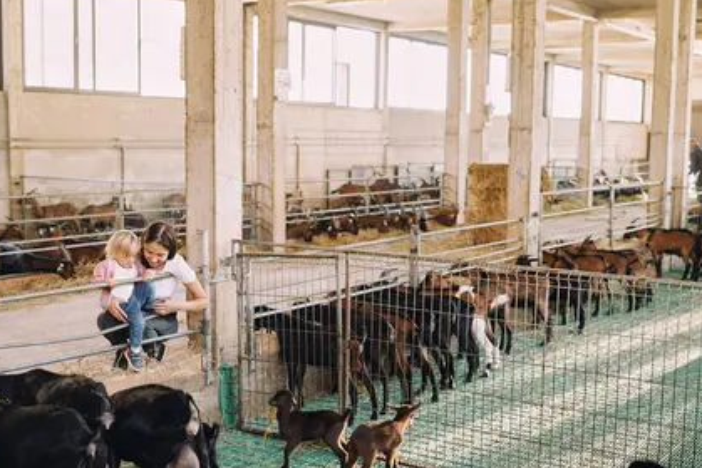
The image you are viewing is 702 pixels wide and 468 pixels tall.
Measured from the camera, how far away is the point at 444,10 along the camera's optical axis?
2425 cm

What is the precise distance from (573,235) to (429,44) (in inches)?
566

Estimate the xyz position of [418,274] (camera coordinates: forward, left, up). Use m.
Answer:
(9.26, -0.63, -0.38)

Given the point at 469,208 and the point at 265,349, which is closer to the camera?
the point at 265,349

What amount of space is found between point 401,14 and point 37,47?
418 inches

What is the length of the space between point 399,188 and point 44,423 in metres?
18.4

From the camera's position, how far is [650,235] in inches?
605

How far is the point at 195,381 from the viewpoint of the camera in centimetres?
750

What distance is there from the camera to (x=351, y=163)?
1009 inches

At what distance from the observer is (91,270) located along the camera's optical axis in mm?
12798

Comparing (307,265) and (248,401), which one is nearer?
(248,401)

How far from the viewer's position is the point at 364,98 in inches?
1037

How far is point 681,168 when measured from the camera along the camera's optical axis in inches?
751

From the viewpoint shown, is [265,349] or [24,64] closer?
[265,349]

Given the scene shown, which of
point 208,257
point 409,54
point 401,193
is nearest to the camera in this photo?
point 208,257

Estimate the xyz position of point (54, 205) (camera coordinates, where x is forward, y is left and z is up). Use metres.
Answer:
(16.18, 4.93, 0.47)

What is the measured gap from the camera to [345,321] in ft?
25.4

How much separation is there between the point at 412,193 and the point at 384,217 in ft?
14.2

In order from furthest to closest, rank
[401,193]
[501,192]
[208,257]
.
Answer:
[401,193] → [501,192] → [208,257]

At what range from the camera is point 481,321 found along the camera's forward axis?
877 centimetres

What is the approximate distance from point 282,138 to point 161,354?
7270mm

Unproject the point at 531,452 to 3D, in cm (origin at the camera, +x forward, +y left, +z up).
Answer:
(710, -131, -158)

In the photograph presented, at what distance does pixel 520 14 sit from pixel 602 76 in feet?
95.0
